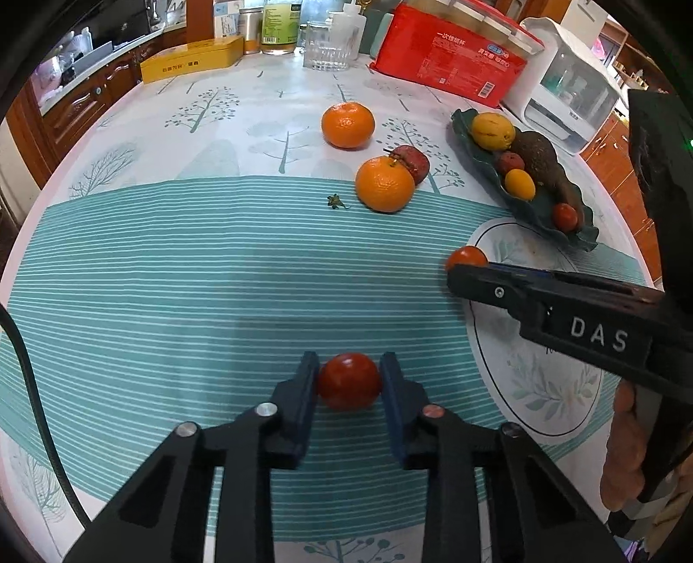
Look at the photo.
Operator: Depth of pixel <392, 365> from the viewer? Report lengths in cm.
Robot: 11 cm
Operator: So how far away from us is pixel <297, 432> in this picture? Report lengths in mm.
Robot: 71 mm
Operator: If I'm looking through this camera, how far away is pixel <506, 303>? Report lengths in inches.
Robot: 4 in
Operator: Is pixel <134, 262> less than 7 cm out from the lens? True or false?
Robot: false
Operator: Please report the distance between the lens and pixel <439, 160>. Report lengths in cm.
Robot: 23 cm
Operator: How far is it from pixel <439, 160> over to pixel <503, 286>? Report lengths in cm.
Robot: 18 cm
